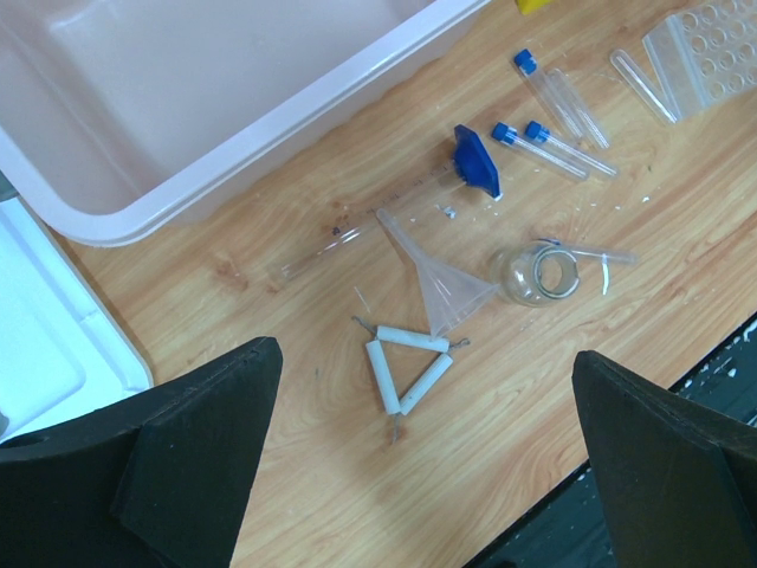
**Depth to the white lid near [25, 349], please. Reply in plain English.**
Seen from the camera, the white lid near [25, 349] lies at a depth of 343 mm.

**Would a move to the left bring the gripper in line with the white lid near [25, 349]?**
Yes

